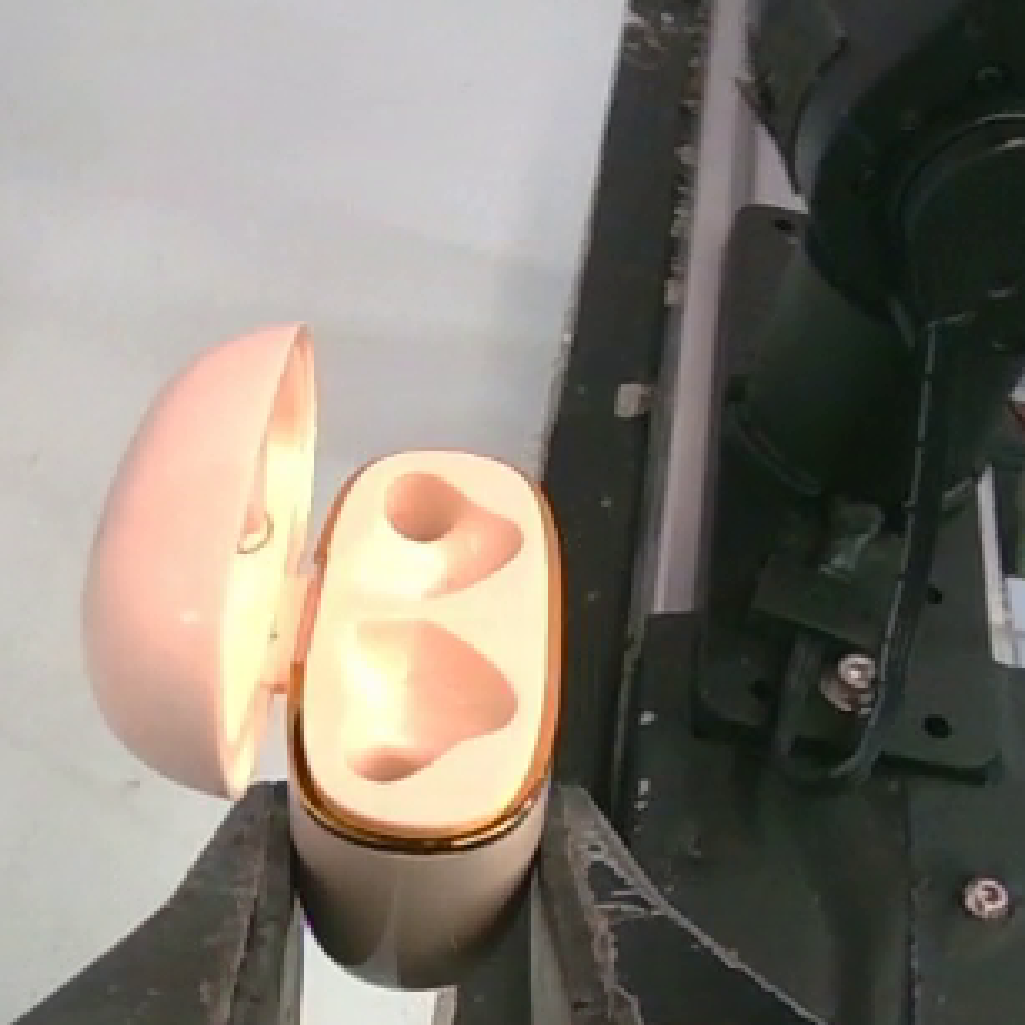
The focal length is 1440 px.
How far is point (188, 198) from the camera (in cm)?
42.8
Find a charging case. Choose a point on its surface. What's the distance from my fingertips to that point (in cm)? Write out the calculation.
Where the fingertips would meet: at (433, 815), depth ≈ 14.9 cm
Charging case: at (392, 626), depth ≈ 12.0 cm
Ahead = object depth - fingertip depth = 12.0 - 14.9 = -2.9 cm
Right of the fingertips ≈ -0.3 cm
Down from the fingertips ≈ -1.9 cm
Total distance = √(ahead² + right² + down²) = √((-2.9)² + (-0.3)² + (-1.9)²) = 3.5 cm
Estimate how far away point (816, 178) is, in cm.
28.1
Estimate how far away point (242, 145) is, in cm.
44.7
